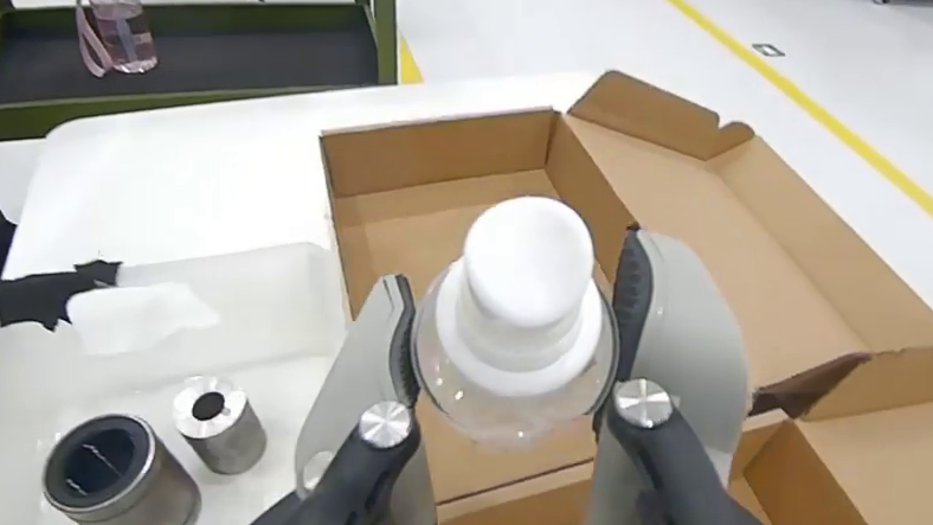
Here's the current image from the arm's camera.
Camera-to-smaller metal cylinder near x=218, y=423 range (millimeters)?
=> 304 millimetres
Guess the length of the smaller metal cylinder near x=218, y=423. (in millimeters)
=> 62 millimetres
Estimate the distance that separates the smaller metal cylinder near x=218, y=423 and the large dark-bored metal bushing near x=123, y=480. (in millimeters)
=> 52 millimetres
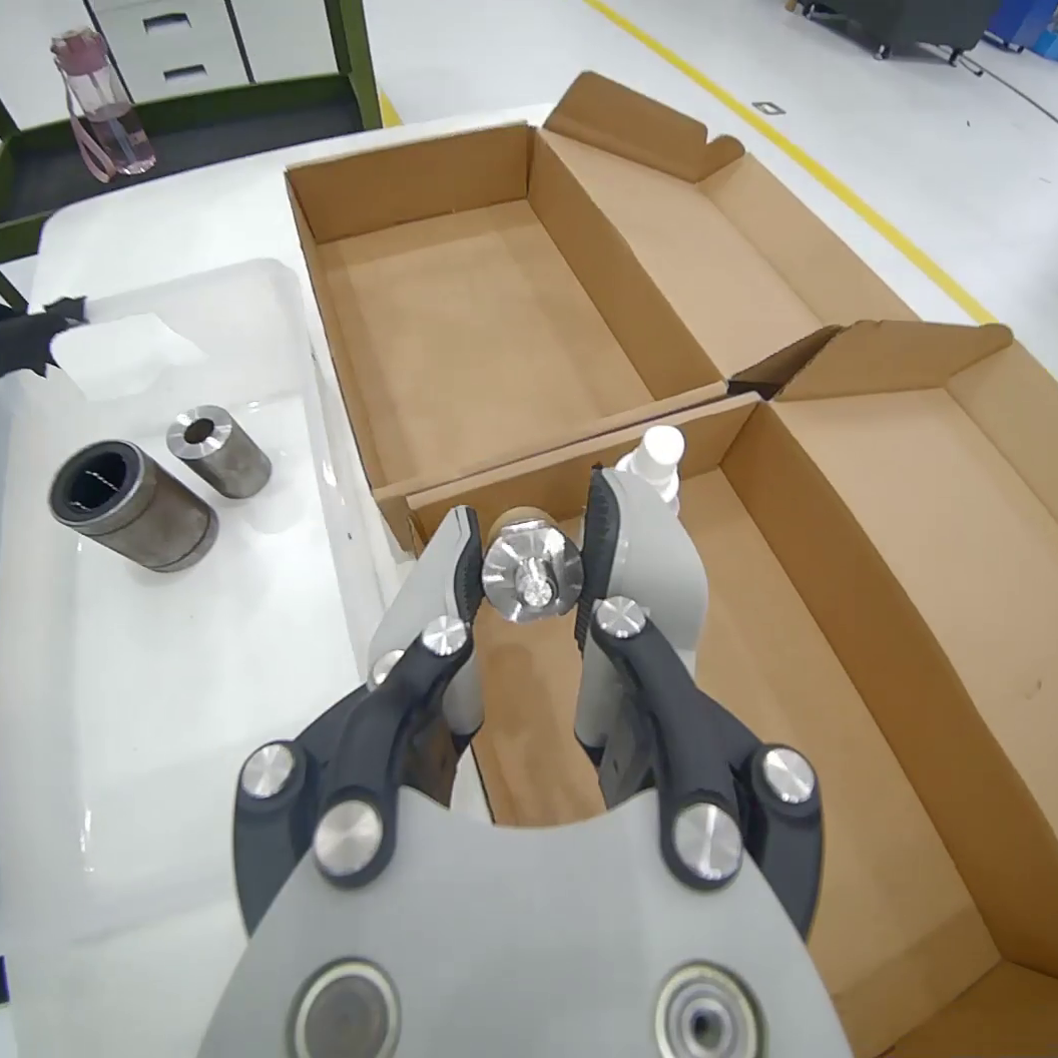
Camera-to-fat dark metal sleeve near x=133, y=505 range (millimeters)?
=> 235 millimetres
